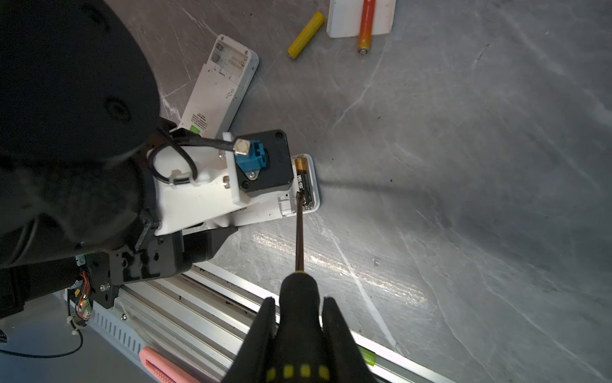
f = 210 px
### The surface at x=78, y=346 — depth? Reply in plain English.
35.9 centimetres, roughly.

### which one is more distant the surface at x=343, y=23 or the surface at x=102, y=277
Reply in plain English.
The surface at x=102, y=277 lies farther out.

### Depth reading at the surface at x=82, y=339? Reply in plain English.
I'd estimate 35.4 centimetres.

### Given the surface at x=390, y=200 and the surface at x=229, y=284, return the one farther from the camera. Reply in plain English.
The surface at x=229, y=284 is the farther one.

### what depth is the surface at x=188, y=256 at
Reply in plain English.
I'd say 15.6 centimetres.

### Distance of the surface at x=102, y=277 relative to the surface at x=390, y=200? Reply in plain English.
It comes to 42.6 centimetres.

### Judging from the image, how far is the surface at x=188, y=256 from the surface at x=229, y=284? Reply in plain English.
Roughly 12.3 centimetres.

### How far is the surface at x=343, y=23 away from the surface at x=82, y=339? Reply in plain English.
I get 57.1 centimetres.

